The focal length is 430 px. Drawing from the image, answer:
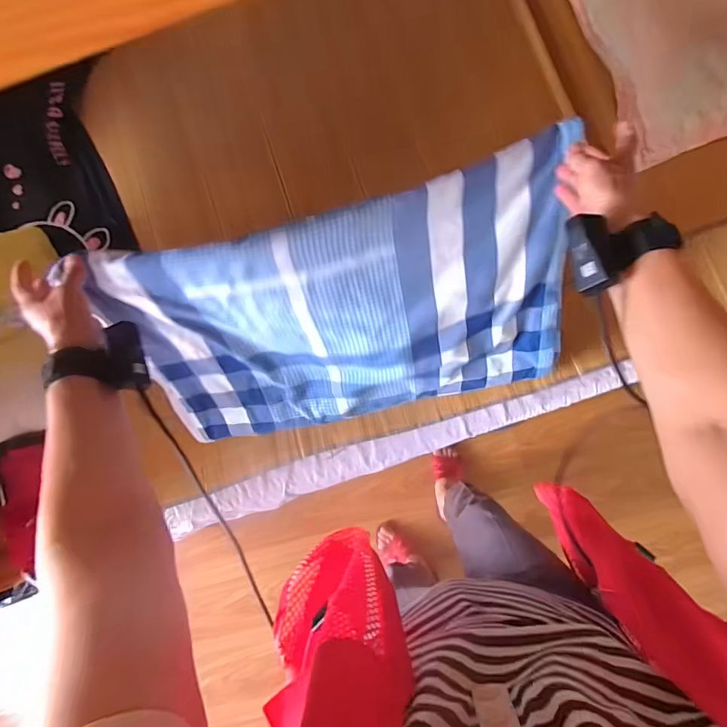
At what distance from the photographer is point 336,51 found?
109.1 centimetres

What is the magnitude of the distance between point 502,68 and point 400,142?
29.1cm

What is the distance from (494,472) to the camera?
1293 millimetres

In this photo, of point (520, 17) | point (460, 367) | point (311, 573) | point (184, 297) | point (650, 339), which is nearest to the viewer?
point (650, 339)

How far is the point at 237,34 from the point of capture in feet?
3.503

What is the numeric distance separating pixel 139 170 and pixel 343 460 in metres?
0.907

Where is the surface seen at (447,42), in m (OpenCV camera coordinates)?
(0.207, -0.794, 1.057)

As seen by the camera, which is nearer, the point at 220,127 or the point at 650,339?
the point at 650,339

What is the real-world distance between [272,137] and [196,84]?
0.781 feet

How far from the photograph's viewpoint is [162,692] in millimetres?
243

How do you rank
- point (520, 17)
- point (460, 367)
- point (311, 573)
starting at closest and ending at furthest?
1. point (311, 573)
2. point (460, 367)
3. point (520, 17)

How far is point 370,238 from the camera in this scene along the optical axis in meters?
0.611

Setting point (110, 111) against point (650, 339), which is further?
point (110, 111)

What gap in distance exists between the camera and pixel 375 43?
1.082 metres

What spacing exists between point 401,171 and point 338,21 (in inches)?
16.39

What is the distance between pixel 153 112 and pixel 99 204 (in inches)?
10.83

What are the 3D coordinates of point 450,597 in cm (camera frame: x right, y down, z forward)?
(8.9, 24.0, 44.0)

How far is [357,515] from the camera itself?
1251mm

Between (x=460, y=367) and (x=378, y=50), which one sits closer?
(x=460, y=367)

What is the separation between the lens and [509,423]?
0.946 meters

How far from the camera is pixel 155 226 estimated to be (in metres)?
1.081

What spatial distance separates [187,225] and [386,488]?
2.941 ft

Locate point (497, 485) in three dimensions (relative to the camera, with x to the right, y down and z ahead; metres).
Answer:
(0.405, 0.371, 1.298)
